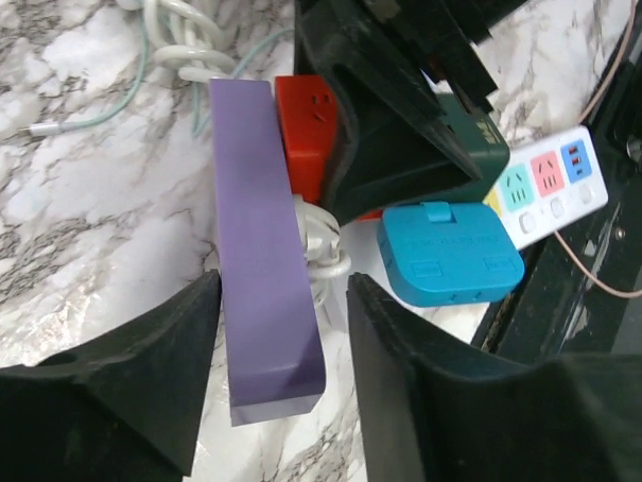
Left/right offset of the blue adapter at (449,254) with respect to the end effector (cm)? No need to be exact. 8 cm right, roughly.
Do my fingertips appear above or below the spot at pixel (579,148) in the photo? The fingertips appear below the spot at pixel (579,148) in the photo.
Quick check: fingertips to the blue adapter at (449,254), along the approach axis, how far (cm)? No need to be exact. The blue adapter at (449,254) is 4 cm ahead.
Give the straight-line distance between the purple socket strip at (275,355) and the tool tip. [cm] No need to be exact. Around 3 cm to the purple socket strip at (275,355).
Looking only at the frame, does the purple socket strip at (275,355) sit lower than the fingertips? Yes.
